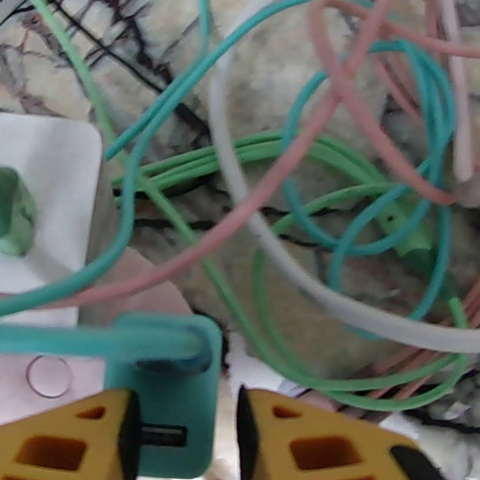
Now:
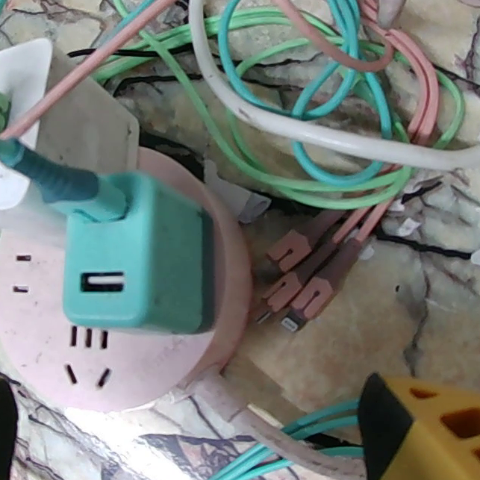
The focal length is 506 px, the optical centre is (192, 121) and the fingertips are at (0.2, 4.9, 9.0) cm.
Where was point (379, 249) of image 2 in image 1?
[424, 434]
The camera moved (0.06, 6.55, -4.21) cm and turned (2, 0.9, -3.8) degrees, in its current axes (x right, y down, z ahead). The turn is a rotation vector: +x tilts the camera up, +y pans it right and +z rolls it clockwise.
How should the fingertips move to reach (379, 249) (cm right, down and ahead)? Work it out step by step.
Same point in image 1: (424, 434)
Lens distortion: too large to triangulate
Depth ≈ 16.3 cm
Right of the camera ≈ 6.5 cm
Down from the camera ≈ 4.5 cm
Offset = (right, down, depth) - fingertips = (6.5, 4.5, 16.3) - (0.2, 4.9, 9.0) = (6.3, -0.4, 7.3) cm
Between the fingers? no
